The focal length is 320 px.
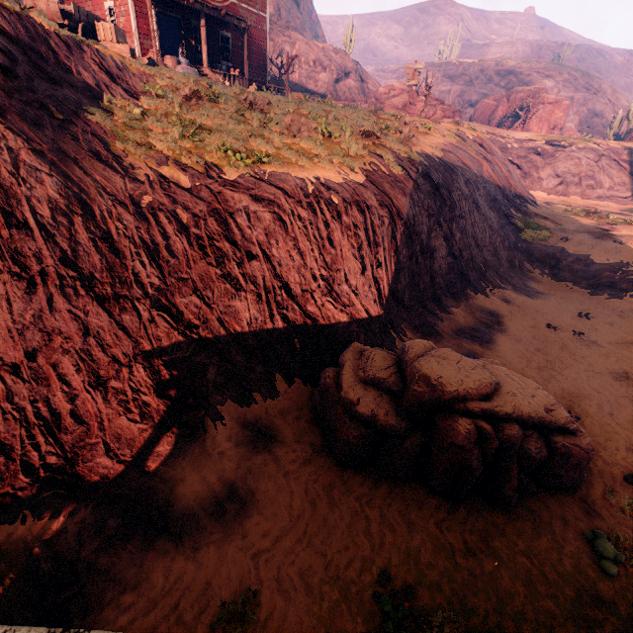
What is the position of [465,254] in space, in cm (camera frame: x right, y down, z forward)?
(664, -276, 1412)

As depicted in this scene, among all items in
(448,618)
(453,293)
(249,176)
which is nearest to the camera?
(448,618)

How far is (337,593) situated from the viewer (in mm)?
4578

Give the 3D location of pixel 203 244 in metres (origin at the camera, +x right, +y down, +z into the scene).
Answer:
(-2.68, -1.70, 7.50)

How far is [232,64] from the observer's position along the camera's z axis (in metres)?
21.4

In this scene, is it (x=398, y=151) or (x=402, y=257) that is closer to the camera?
(x=402, y=257)

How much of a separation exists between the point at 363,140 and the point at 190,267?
9271 mm

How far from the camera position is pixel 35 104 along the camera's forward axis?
676cm

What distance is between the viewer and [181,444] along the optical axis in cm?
625

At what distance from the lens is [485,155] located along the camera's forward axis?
67.8ft

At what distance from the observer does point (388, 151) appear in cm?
1288

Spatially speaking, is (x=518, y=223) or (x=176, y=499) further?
(x=518, y=223)

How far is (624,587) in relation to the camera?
4.96 m

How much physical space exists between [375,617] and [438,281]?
1082cm

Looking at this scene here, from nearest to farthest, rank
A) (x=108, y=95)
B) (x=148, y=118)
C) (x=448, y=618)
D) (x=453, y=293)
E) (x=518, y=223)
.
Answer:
(x=448, y=618)
(x=108, y=95)
(x=148, y=118)
(x=453, y=293)
(x=518, y=223)

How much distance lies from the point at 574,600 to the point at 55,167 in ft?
37.6

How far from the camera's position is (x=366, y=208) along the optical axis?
9805mm

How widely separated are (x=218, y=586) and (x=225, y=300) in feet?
17.5

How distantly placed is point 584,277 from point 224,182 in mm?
17690

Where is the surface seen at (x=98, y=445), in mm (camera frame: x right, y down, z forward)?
(-3911, 2315, 5676)

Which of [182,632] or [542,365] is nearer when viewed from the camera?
[182,632]

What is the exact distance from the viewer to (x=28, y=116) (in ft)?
20.6

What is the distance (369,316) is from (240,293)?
4049mm
